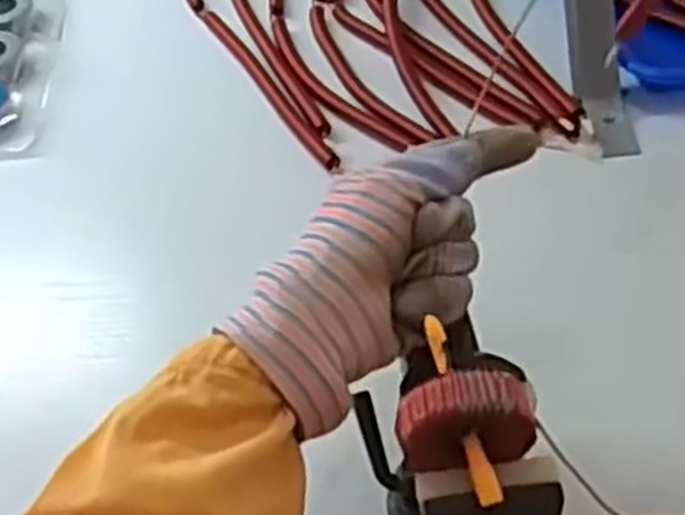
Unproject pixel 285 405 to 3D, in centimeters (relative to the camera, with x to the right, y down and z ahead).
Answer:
(-2.2, 5.6, 38.9)

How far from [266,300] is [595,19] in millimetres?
341

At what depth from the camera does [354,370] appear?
1.345 ft

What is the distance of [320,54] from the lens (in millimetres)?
702

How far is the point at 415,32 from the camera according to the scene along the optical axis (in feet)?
2.329

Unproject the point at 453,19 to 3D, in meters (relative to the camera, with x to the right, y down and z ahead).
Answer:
(0.079, -0.170, 0.725)

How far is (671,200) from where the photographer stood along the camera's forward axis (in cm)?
64.9

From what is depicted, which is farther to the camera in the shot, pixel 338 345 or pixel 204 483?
pixel 338 345

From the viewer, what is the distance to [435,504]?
0.382 metres

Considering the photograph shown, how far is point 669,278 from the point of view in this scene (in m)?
0.650

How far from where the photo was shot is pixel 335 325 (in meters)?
0.399

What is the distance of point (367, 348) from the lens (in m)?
0.410

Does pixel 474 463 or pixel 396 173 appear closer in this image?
pixel 474 463

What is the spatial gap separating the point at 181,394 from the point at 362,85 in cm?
35.1

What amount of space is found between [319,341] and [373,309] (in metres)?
0.027

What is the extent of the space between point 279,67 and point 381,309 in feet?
1.093

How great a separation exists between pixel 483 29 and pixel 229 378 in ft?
1.386

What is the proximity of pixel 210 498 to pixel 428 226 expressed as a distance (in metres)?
0.139

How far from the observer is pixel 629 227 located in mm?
658

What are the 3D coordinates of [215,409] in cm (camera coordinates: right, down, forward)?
(-4.6, 5.5, 37.5)
